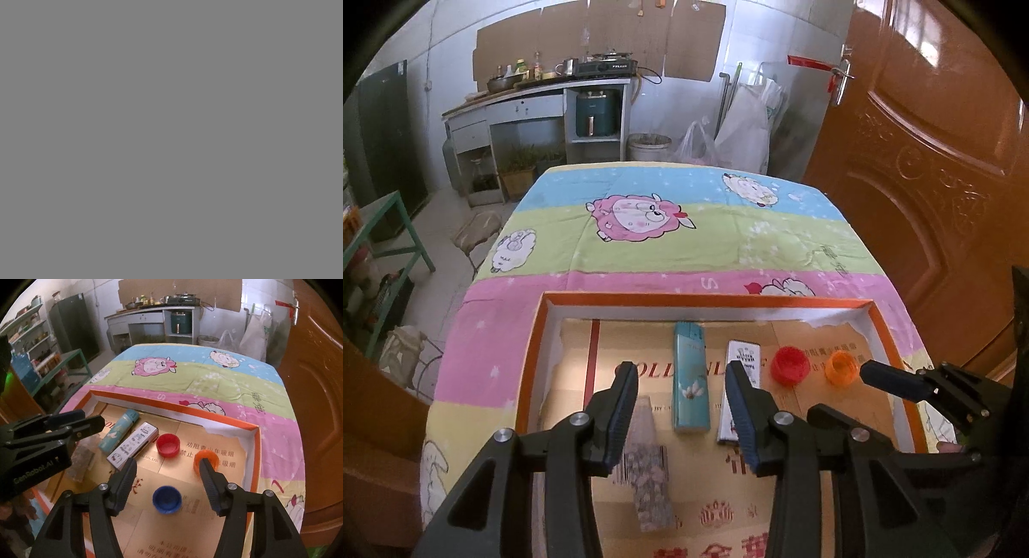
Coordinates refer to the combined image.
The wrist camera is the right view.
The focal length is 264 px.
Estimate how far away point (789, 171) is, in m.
1.221
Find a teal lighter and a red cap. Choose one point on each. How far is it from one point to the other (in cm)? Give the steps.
Teal lighter: pixel (691, 378), depth: about 16.7 cm
Red cap: pixel (791, 366), depth: about 18.3 cm
Offset across the image: about 7.6 cm
Depth offset = 18.3 - 16.7 = 1.6 cm
Total distance = sqrt(offset across the image^2 + depth offset^2) = sqrt(7.6^2 + 1.6^2) = 7.8 cm
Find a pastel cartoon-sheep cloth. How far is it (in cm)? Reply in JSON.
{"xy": [669, 240], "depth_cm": 28.0}
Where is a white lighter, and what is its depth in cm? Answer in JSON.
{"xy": [752, 361], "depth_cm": 18.1}
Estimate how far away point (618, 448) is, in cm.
7.7
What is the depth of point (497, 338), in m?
0.176
